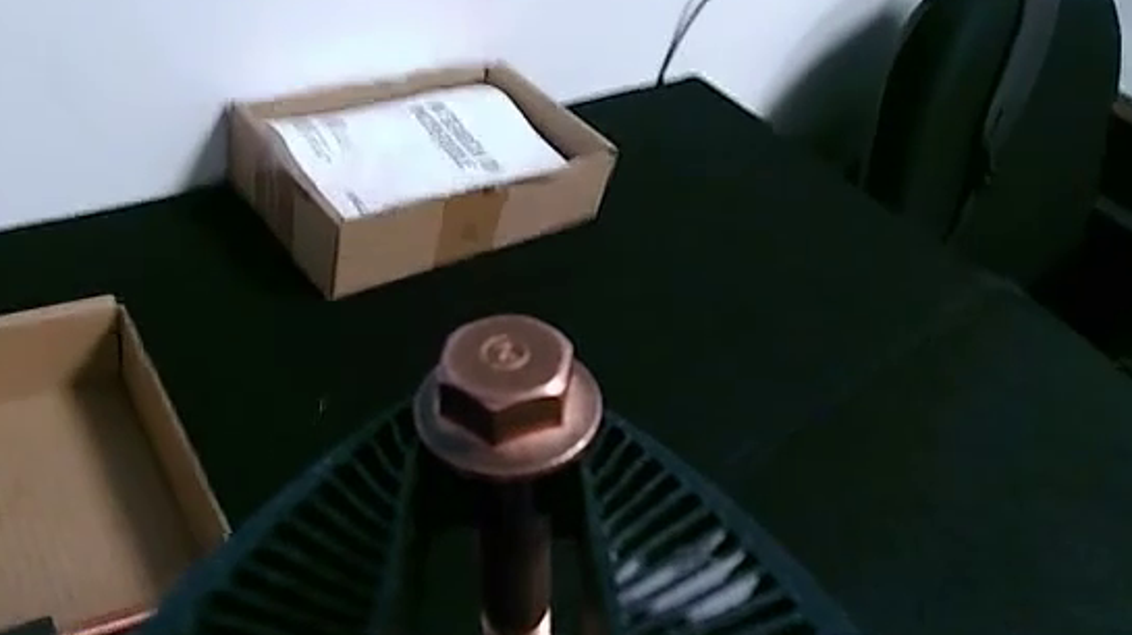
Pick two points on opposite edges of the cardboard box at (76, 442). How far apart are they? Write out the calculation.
Actual size ≈ 11.9 cm
Edge pixels: (69, 303), (87, 628)
Size in the image = √((87 - 69)² + (628 - 303)²) = 325 px
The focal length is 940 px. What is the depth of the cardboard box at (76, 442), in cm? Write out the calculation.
Distance = focal length · actual size / size in the image = 940 · 11.9 / 325 = 34.4 cm
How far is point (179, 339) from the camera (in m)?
0.42
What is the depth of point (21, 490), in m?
0.34
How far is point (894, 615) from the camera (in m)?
0.41
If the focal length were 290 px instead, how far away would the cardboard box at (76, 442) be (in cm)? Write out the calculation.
Distance = focal length · actual size / size in the image = 290 · 11.9 / 325 = 10.6 cm
